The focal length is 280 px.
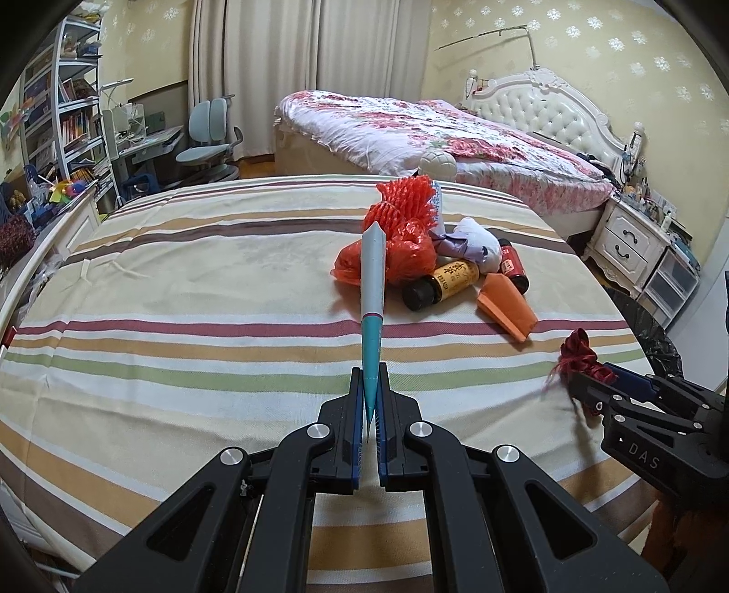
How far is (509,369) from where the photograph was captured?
16.9 centimetres

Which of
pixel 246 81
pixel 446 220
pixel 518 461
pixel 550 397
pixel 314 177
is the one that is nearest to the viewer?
pixel 518 461

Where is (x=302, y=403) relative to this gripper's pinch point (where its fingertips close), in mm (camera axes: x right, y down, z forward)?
(-36, 18, 14)

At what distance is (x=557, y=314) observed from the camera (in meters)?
0.21

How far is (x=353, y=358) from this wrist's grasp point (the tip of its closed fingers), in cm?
3.9

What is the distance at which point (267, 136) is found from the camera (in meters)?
2.23

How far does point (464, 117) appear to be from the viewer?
5.753ft

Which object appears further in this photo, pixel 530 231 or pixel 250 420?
pixel 530 231

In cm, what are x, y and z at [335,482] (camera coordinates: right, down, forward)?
(-0.9, 4.7, 6.4)

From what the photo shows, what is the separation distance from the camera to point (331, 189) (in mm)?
361

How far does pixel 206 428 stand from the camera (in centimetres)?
12.5

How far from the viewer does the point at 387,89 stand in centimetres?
235.2

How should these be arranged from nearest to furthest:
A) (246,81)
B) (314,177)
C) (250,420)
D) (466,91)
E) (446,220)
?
(250,420)
(446,220)
(314,177)
(246,81)
(466,91)

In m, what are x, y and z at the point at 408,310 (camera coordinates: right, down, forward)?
(0.030, 0.003, 0.202)

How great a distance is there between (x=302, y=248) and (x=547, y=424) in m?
0.24

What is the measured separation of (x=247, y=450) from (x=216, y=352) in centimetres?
7.1

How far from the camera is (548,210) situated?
3.163 ft

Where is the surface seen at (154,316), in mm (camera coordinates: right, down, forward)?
(-172, 8, 176)

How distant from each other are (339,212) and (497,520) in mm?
312

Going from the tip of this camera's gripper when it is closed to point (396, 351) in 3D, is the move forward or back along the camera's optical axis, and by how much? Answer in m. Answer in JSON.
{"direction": "forward", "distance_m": 0.045}

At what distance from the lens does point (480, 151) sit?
0.67 m

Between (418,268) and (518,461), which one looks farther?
(418,268)

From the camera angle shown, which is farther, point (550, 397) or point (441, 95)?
point (441, 95)

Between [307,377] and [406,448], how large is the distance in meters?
0.09

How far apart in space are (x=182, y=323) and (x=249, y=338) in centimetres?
6.0

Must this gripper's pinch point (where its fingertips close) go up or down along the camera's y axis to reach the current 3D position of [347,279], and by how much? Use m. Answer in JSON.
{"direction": "up", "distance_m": 0.053}

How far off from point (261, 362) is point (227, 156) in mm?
2279
